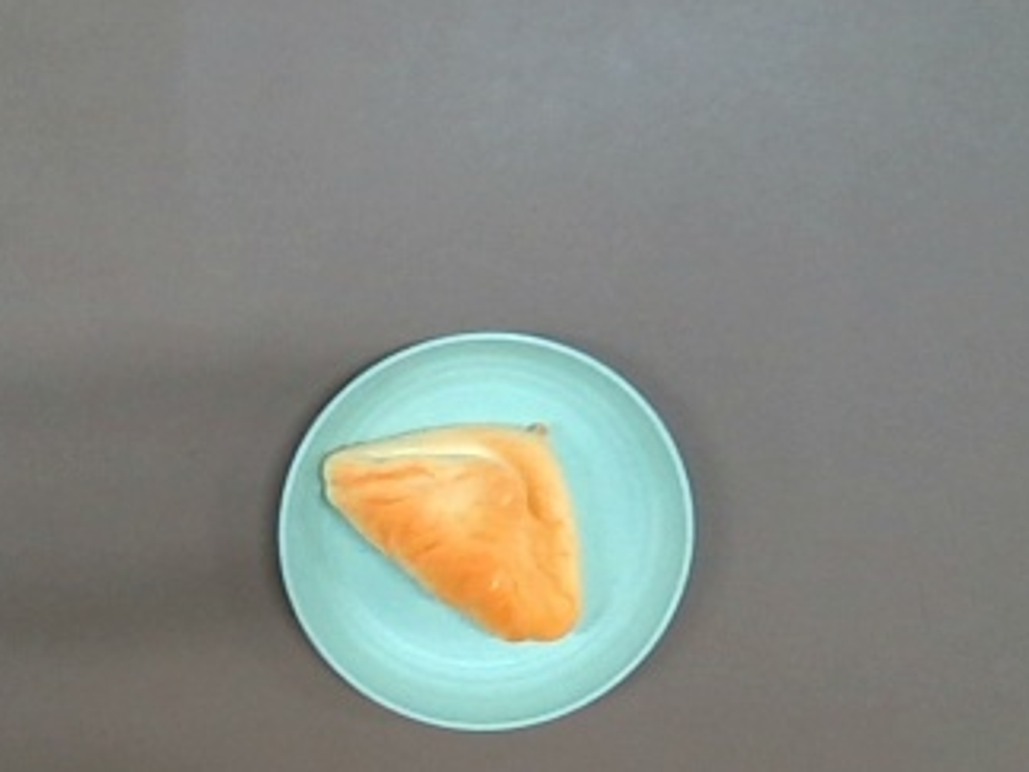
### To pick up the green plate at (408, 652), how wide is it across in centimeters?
The green plate at (408, 652) is approximately 19.9 cm in width.

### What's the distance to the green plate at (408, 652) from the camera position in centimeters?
The camera is separated from the green plate at (408, 652) by 61.7 cm.

